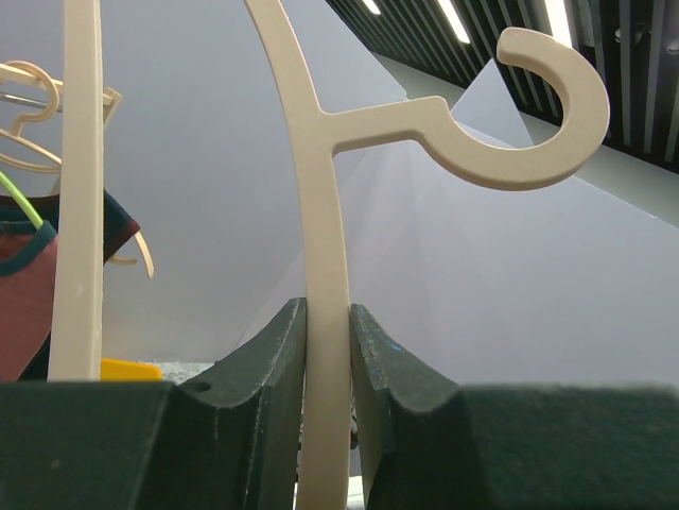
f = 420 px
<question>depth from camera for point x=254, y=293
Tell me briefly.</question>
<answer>Around 123.7 cm.</answer>
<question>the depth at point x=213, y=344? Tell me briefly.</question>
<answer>125.3 cm or so.</answer>
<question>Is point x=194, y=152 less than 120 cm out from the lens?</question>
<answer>yes</answer>
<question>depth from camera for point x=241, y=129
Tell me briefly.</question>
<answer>91.7 cm from the camera.</answer>
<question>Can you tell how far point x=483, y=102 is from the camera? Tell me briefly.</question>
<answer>Somewhere near 137.0 cm.</answer>
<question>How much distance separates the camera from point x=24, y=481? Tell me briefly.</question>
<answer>It's roughly 2.9 cm from the lens.</answer>
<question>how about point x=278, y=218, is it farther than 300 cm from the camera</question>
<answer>no</answer>
